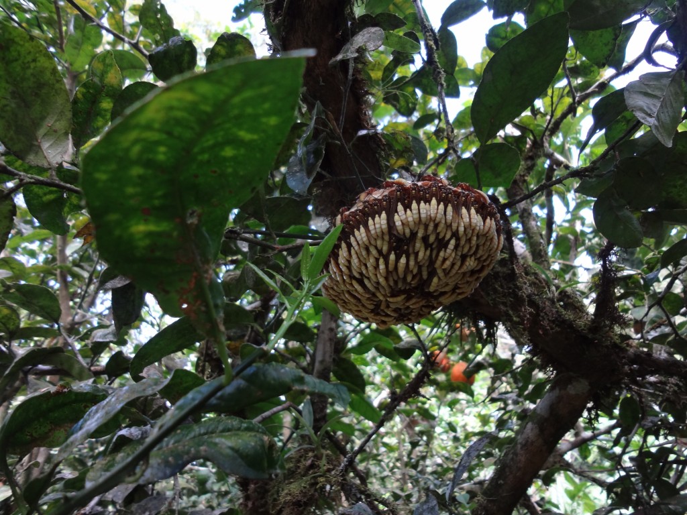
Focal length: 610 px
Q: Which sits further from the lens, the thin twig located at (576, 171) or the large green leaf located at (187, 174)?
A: The thin twig
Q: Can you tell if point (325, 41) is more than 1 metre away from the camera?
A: No
